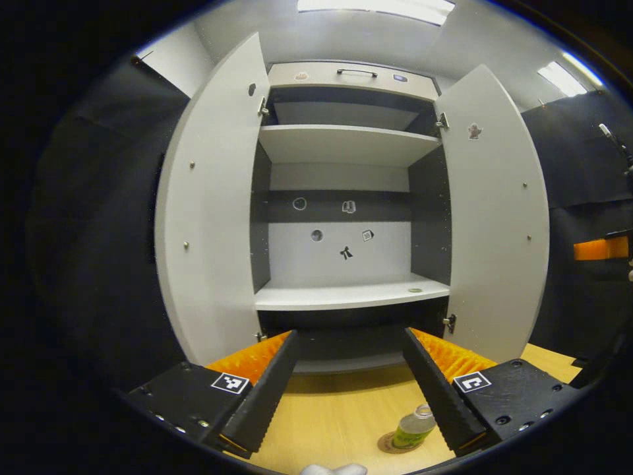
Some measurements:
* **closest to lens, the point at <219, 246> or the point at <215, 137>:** the point at <215, 137>
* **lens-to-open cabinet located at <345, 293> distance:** 19.0 in
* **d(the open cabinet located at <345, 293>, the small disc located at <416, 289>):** 6.9 in
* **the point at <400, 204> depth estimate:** 26.1 in
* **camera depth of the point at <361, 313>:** 25.0 in
